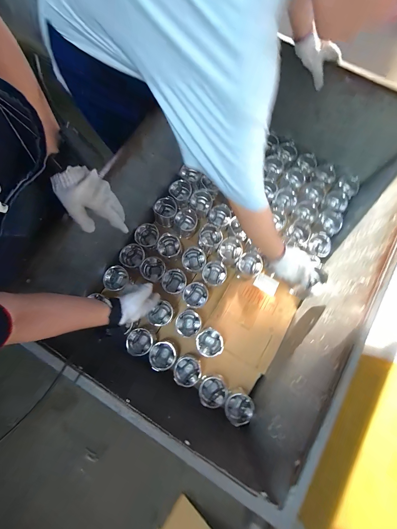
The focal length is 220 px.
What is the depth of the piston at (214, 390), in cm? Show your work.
Endpoints: (213, 375), (213, 409)
Physical size ≈ 11.3 cm
Size in the image = 409 - 375 = 34 px
Distance = focal length × physical size / size in the image = 220 × 11.3 / 34 = 73.1 cm
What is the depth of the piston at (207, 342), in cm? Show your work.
Endpoints: (209, 327), (209, 357)
Physical size ≈ 10.7 cm
Size in the image = 357 - 327 = 30 px
Distance = focal length × physical size / size in the image = 220 × 10.7 / 30 = 78.5 cm
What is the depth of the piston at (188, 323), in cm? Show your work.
Endpoints: (188, 309), (188, 337)
Physical size ≈ 10.3 cm
Size in the image = 337 - 309 = 28 px
Distance = focal length × physical size / size in the image = 220 × 10.3 / 28 = 80.9 cm
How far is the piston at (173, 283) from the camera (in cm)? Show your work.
Endpoints: (160, 281), (187, 281)
Physical size ≈ 9.9 cm
Size in the image = 187 - 160 = 27 px
Distance = focal length × physical size / size in the image = 220 × 9.9 / 27 = 80.7 cm
